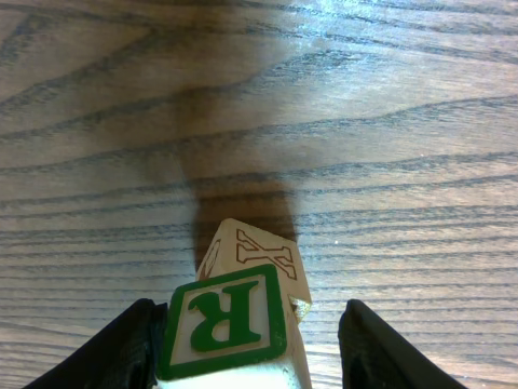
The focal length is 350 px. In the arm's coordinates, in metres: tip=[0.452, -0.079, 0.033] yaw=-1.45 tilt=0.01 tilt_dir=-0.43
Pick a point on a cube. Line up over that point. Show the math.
Cube: pixel (232, 336)
Where the gripper would land: (239, 243)
Error right in the picture ≈ -0.002 m
Error up in the picture ≈ 0.011 m (measured parallel to the ground, though from here the point appears below the landing spot)
Picture right, in the arm's axes = (cos(yaw), sin(yaw)) = (cos(-1.45), sin(-1.45)) = (0.121, -0.993)
Picture up, in the arm's axes = (-sin(yaw), cos(yaw)) = (0.993, 0.121)
Move = error right × picture right + error up × picture up = -0.002 × (0.121, -0.993) + 0.011 × (0.993, 0.121) = (0.011, 0.003) m
Target = tip + move = (0.452, -0.079) + (0.011, 0.003) = (0.463, -0.076) m
Distance to move = √(0.011² + 0.003²) = 0.011 m
Already lined up (within 0.02 m)? 0.011 < 0.02, so yes
